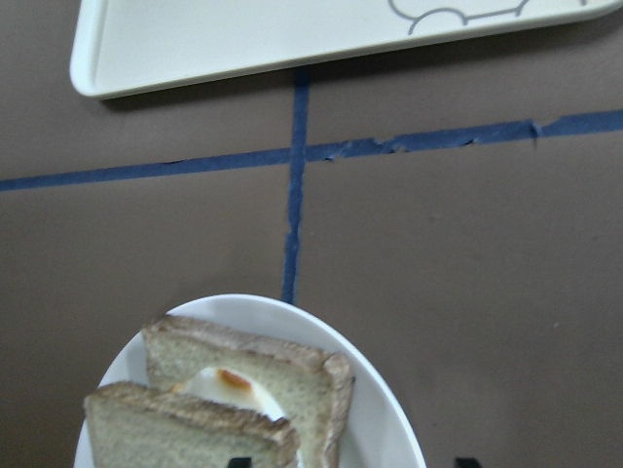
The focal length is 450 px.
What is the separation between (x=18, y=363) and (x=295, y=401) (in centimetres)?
25.3

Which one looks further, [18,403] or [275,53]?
[18,403]

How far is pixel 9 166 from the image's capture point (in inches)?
15.09

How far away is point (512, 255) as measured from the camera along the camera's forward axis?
21.3cm

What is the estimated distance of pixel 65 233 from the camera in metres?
0.339

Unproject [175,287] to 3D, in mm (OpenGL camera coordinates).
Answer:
(-88, -35, -290)

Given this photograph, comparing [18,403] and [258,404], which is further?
[18,403]

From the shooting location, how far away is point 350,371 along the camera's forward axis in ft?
0.644

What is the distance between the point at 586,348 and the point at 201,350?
174 millimetres

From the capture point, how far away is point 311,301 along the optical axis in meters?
0.250

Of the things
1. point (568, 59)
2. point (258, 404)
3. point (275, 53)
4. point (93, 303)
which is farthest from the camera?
point (93, 303)

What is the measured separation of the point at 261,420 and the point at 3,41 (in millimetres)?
447

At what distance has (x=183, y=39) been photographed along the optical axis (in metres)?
0.322

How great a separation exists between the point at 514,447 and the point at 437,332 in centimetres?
5.8

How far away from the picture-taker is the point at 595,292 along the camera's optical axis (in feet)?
0.646

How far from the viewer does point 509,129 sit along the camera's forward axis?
0.225 m

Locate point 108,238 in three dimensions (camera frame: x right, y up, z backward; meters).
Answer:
(-0.146, -0.004, -0.321)

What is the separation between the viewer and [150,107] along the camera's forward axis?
0.329m

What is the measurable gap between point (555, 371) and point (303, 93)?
0.203 meters

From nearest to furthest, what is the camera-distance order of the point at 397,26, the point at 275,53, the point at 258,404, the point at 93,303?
the point at 258,404, the point at 397,26, the point at 275,53, the point at 93,303

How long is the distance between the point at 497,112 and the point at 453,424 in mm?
155

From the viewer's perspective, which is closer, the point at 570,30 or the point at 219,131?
the point at 570,30

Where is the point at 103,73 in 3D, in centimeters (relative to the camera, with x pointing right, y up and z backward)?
(-16.1, 12.2, -34.7)
